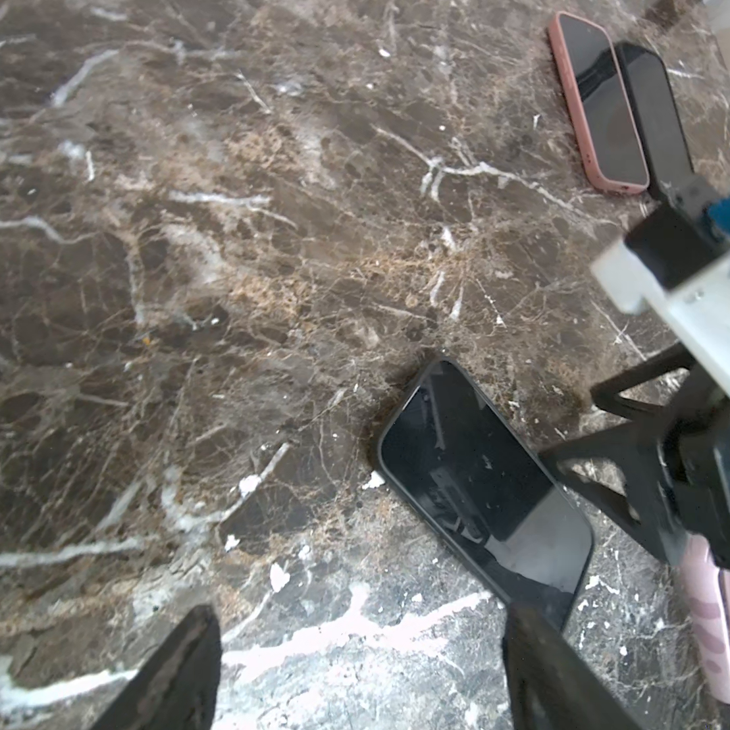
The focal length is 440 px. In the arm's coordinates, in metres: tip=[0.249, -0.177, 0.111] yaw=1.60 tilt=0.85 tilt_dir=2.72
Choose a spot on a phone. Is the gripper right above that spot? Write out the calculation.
Phone: pixel (482, 485)
Going straight down, the gripper lands at: (248, 580)
Error right in the picture ~ 0.123 m
Error up in the picture ~ 0.038 m
Picture right, in the arm's axes = (cos(yaw), sin(yaw)) = (cos(1.60), sin(1.60)) = (-0.029, 1.000)
Picture up, in the arm's axes = (-sin(yaw), cos(yaw)) = (-1.000, -0.029)
Move = error right * picture right + error up * picture up = 0.123 * (-0.029, 1.000) + 0.038 * (-1.000, -0.029) = (-0.042, 0.122) m
Target = tip + move = (0.249, -0.177) + (-0.042, 0.122) = (0.207, -0.055) m
Distance to move = sqrt((-0.042)**2 + 0.122**2) = 0.129 m
Lined up (within 0.02 m)? 0.129 >= 0.02, so no
